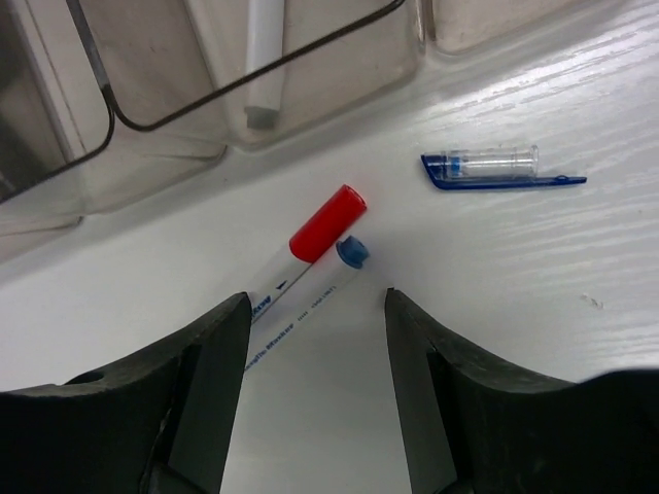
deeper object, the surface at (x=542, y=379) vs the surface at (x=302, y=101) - The surface at (x=302, y=101).
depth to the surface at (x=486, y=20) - 12.7 cm.
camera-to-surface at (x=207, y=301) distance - 17.1 cm.
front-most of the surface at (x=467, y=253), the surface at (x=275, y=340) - The surface at (x=467, y=253).
